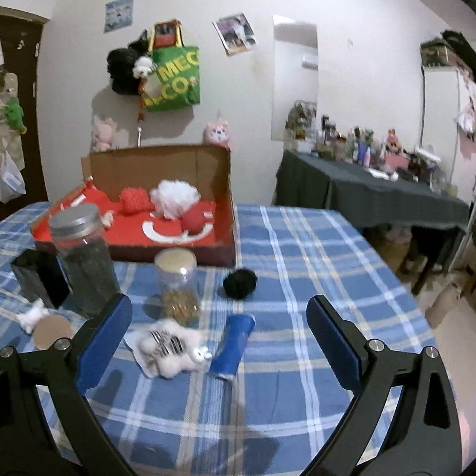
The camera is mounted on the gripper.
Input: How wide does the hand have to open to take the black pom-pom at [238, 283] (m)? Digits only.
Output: 0.042
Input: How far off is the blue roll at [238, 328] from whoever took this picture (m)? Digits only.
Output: 0.210
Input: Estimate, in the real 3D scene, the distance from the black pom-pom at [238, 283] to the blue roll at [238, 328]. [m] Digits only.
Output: 0.061
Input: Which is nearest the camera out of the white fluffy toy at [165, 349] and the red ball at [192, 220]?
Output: white fluffy toy
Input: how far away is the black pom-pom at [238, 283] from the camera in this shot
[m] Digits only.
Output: 0.260
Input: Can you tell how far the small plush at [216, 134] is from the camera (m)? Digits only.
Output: 1.219
